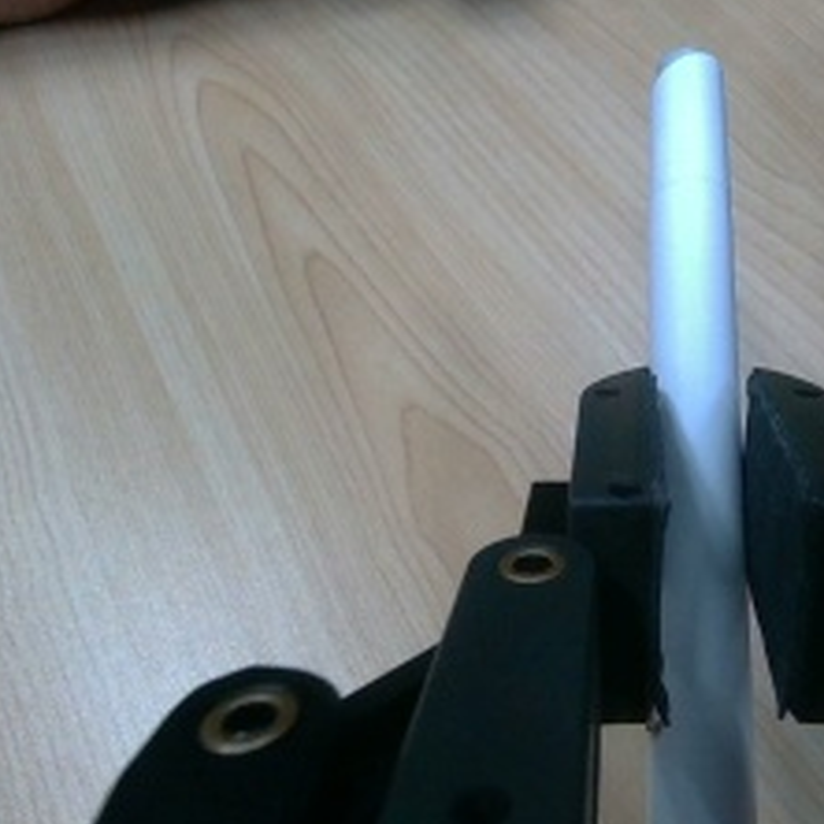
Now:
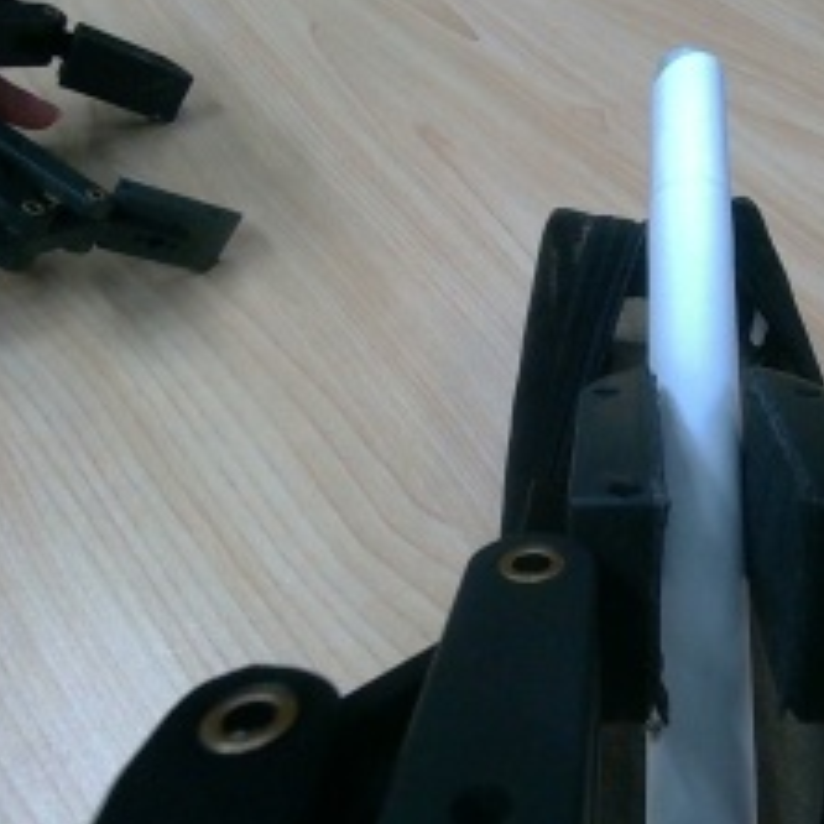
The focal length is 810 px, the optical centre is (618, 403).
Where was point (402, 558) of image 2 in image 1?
[752, 205]
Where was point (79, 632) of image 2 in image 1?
[454, 227]
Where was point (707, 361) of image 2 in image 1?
moved
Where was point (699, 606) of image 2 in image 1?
moved
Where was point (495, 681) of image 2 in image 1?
on the gripper
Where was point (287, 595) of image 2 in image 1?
[646, 220]
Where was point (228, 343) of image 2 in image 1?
[564, 31]
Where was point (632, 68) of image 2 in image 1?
out of view
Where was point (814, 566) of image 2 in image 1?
on the gripper
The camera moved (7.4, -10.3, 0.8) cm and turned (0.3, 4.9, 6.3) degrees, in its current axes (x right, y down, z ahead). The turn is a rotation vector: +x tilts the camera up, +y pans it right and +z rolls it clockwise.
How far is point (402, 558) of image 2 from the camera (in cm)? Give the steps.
Match in image 1: (752, 205)
Lens distortion: small
Without the rotation = (752, 205) rotated by (-0.3, -4.9, -6.3) degrees = (660, 202)
Shift in y = 202 - 558 = -356 px
Pixels from centre = 202 - 403 = -201 px
Depth = (focal length * move down - pixels from centre * move ahead) / shift = (810 * (-10.3) - (-201) * 0.8) / (-356) = (-8343 - (-160.8)) / (-356) = -8182.2 / (-356) = 23.0 cm
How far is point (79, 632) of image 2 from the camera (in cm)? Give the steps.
Match in image 1: (454, 227)
Lens distortion: small
Without the rotation = (454, 227) rotated by (-0.3, -4.9, -6.3) degrees = (362, 251)
Shift in y = 251 - 632 = -381 px
Pixels from centre = 251 - 403 = -152 px
Depth = (focal length * move down - pixels from centre * move ahead) / shift = (810 * (-10.3) - (-152) * 0.8) / (-381) = (-8343 - (-121.6)) / (-381) = -8221.4 / (-381) = 21.6 cm
